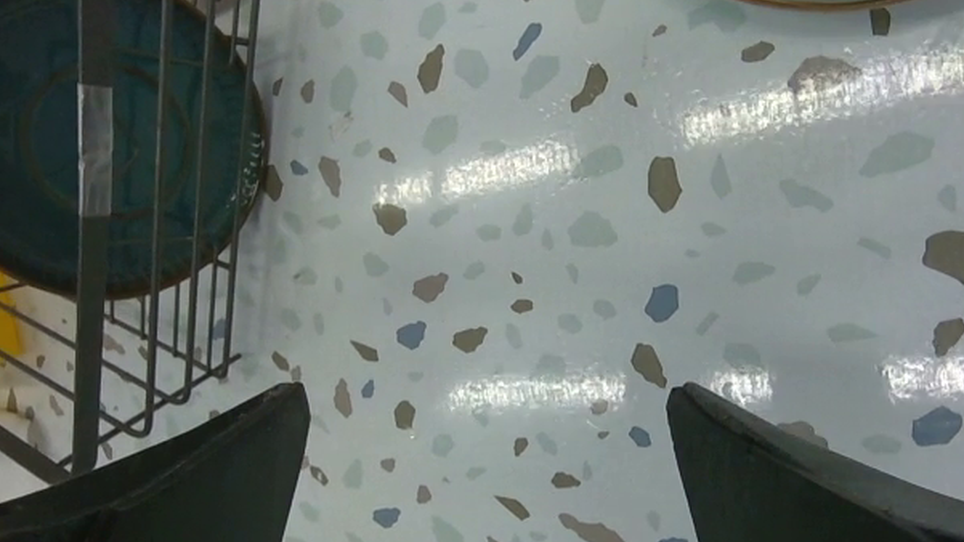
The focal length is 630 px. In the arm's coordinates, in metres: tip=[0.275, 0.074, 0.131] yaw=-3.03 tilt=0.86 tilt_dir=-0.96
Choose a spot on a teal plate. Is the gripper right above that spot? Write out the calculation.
Teal plate: pixel (23, 16)
Spot straight below the gripper: (631, 328)
Offset right in the image: about -0.203 m
Offset up in the image: about 0.118 m
Image right, in the arm's axes = (cos(yaw), sin(yaw)) = (cos(-3.03), sin(-3.03)) = (-0.994, -0.111)
Image up, in the arm's axes = (-sin(yaw), cos(yaw)) = (0.111, -0.994)
Move = offset right * image right + offset up * image up = -0.203 * (-0.994, -0.111) + 0.118 * (0.111, -0.994) = (0.215, -0.095) m
Target = tip + move = (0.275, 0.074) + (0.215, -0.095) = (0.490, -0.021) m
Distance to move = sqrt(0.215^2 + (-0.095)^2) = 0.235 m
Lined up (within 0.02 m)? 0.235 >= 0.02, so no
